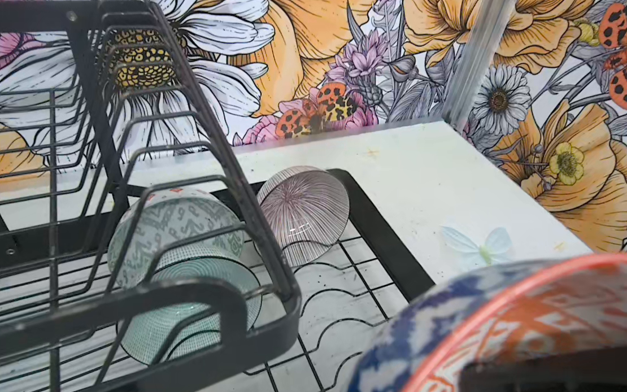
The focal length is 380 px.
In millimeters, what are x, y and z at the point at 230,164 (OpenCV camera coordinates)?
(-35, -12, 164)

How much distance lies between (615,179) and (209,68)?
0.61 metres

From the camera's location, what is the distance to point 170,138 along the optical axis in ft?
1.89

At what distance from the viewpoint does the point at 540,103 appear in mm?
638

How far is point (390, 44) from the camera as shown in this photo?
645mm

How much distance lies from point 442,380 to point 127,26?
29.0 centimetres

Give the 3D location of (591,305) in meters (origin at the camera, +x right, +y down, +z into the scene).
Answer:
(0.077, 0.029, 0.101)

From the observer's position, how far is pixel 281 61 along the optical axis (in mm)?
579

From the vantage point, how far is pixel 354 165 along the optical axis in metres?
0.60

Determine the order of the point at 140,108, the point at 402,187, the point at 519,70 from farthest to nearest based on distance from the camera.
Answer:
the point at 519,70 > the point at 402,187 > the point at 140,108

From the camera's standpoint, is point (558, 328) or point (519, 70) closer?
point (558, 328)

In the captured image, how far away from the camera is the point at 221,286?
0.281ft

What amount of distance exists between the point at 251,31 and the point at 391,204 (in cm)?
29.3

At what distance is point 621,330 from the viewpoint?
0.334 feet

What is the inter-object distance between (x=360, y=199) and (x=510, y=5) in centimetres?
46.3

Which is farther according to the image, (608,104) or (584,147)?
(584,147)

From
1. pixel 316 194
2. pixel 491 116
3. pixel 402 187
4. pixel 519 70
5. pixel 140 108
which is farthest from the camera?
pixel 491 116

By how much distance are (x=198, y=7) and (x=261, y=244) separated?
0.44m

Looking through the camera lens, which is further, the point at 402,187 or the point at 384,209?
the point at 402,187

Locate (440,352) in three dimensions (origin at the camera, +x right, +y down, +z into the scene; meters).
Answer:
(0.022, 0.025, 0.063)

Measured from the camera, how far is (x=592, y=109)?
0.57 m

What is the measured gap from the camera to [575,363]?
0.320 ft

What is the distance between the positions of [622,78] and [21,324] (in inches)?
27.14
